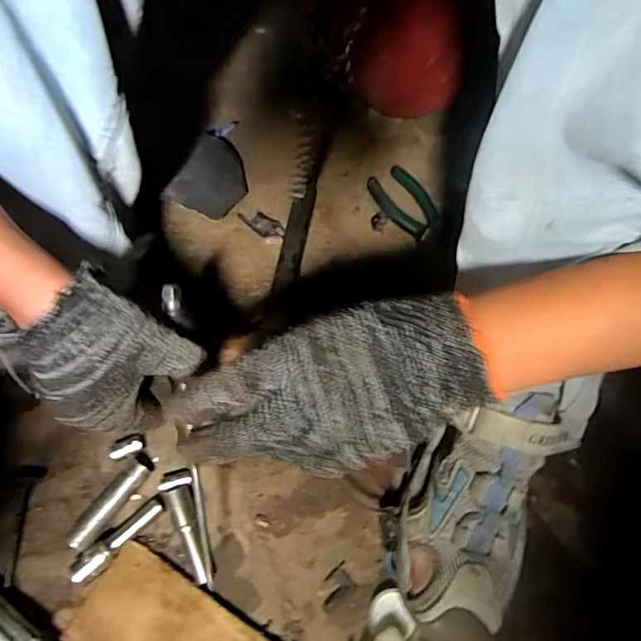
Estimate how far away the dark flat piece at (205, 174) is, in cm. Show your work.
Edge pixels: (227, 137), (181, 206)
True size across the view ≈ 9.7 cm
Size in pixels = √((227 − 181)² + (206 − 137)²) = 83 px
Focal length ≈ 470 px
Depth = focal length × true size / size in pixels = 470 × 9.7 / 83 = 54.9 cm
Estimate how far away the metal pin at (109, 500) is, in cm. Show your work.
Edge pixels: (143, 465), (70, 548)
True size across the view ≈ 9.4 cm
Size in pixels = √((143 − 70)² + (548 − 465)²) = 111 px
Depth = focal length × true size / size in pixels = 470 × 9.4 / 111 = 39.8 cm
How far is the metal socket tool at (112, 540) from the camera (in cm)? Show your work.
Edge pixels: (70, 580), (157, 498)
True size across the view ≈ 9.8 cm
Size in pixels = √((157 − 70)² + (580 − 498)²) = 120 px
Depth = focal length × true size / size in pixels = 470 × 9.8 / 120 = 38.4 cm
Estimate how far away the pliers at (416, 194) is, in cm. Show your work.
Edge pixels: (371, 176), (431, 236)
True size across the view ≈ 10.3 cm
Size in pixels = √((431 − 371)² + (236 − 176)²) = 85 px
Depth = focal length × true size / size in pixels = 470 × 10.3 / 85 = 57.0 cm
